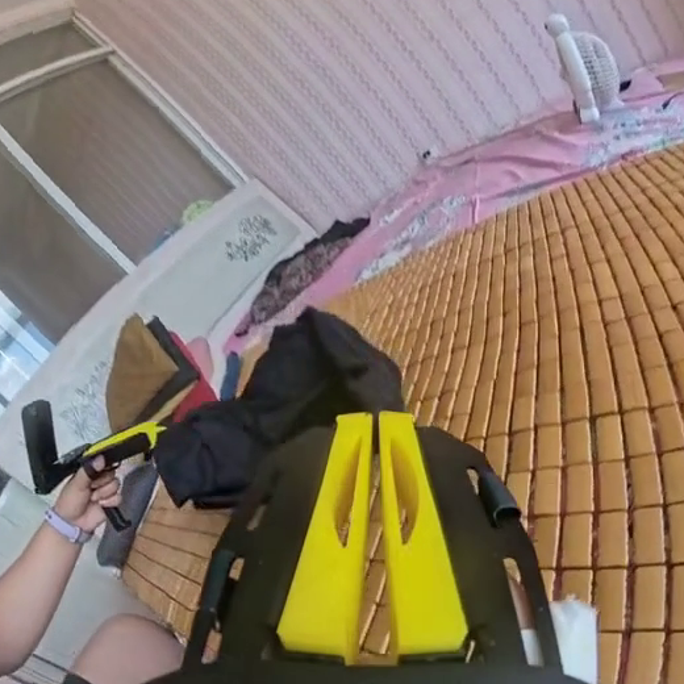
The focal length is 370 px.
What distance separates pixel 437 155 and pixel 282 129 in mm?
794

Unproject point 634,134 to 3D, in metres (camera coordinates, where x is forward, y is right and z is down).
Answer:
(0.531, 0.547, -0.439)

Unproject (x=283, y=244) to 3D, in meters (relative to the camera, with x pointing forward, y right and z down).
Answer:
(1.871, -0.299, -0.502)

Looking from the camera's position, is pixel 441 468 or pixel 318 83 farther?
pixel 318 83

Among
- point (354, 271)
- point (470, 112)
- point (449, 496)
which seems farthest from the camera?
point (470, 112)

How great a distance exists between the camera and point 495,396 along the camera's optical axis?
315 millimetres

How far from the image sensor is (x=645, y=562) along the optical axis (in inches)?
5.28

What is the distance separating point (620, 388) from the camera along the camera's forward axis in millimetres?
227

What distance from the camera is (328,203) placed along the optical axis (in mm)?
1962

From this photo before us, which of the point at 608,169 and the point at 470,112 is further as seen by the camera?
the point at 470,112

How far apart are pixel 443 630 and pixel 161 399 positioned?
905 millimetres

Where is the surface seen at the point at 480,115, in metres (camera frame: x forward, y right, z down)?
(1.401, 0.567, -1.007)

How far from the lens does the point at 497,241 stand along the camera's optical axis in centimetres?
55.2

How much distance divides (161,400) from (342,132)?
149.2 centimetres

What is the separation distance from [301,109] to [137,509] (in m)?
1.811

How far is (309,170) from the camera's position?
1.873 m

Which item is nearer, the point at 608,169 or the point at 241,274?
the point at 608,169

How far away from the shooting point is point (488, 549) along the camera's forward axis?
6.3cm

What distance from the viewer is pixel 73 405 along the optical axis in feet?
3.456

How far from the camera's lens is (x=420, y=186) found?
1.307 meters

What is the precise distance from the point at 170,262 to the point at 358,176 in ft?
3.232

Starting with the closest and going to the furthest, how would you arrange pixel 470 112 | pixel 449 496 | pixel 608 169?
1. pixel 449 496
2. pixel 608 169
3. pixel 470 112

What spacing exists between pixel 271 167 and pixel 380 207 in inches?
32.45
